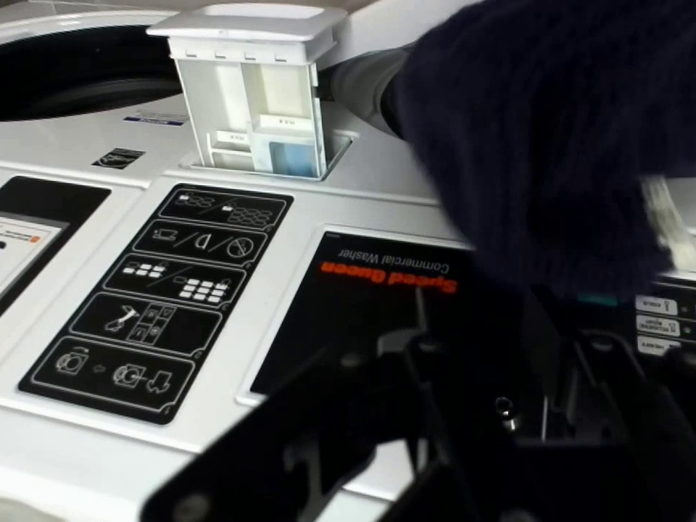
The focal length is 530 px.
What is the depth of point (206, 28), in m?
0.41
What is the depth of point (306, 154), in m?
0.47
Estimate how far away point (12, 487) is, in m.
0.30
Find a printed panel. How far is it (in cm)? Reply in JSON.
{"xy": [163, 301], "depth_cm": 36.5}
